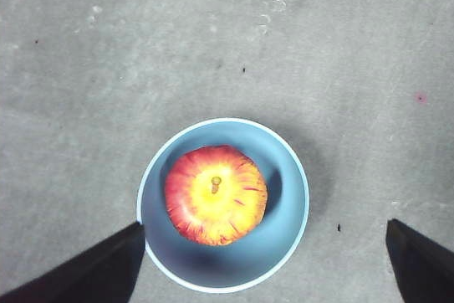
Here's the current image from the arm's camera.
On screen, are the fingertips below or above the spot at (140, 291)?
Above.
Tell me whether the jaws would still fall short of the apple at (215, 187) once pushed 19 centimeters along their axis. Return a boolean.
False
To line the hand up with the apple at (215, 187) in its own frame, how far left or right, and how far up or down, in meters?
Left 0.035 meters, down 0.049 meters.
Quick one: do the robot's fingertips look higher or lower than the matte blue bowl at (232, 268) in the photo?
Higher.
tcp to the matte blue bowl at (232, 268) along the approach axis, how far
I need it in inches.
About 4.4 inches.
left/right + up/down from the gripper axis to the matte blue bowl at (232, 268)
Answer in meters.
Left 0.025 meters, down 0.107 meters.
